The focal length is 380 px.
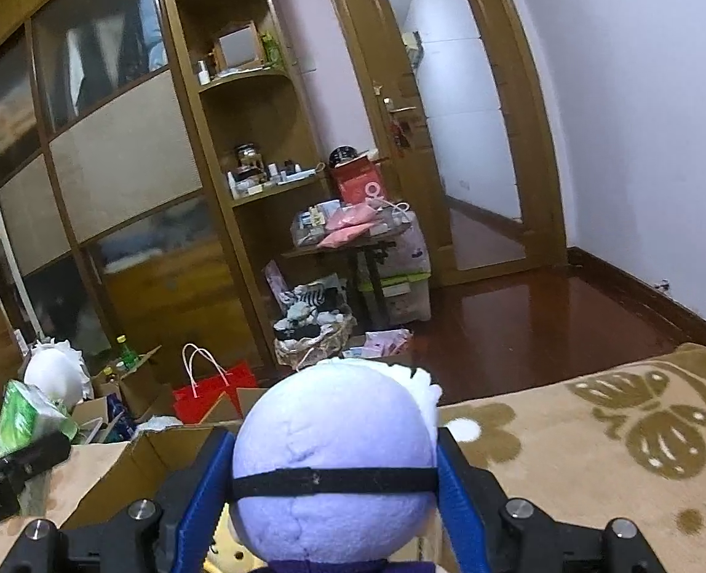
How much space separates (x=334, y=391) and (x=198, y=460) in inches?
1.64

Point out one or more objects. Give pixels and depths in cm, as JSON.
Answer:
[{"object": "plush doll", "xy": [333, 482], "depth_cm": 8.0}, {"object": "tissue pack", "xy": [25, 421], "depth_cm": 14.2}, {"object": "box", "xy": [111, 476], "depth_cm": 22.6}]

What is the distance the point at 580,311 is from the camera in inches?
55.75

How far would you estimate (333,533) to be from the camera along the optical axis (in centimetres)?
7.6

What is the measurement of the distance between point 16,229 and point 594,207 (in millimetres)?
2729

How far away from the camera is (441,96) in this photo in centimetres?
167.9

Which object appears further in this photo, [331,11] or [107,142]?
[331,11]

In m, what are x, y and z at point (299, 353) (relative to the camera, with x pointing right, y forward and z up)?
(-0.173, 1.219, -0.217)

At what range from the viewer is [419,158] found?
5.691ft

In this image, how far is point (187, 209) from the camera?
1.322m

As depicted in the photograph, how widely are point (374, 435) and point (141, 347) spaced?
1.668 m

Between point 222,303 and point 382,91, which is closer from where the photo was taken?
point 222,303

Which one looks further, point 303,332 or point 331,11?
point 331,11

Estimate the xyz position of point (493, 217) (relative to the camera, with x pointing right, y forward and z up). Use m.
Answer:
(0.725, 1.857, 0.371)

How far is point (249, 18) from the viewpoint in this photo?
120.0cm

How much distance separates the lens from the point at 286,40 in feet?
4.312

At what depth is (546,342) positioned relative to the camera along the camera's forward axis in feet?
4.193

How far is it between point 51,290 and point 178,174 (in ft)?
3.069
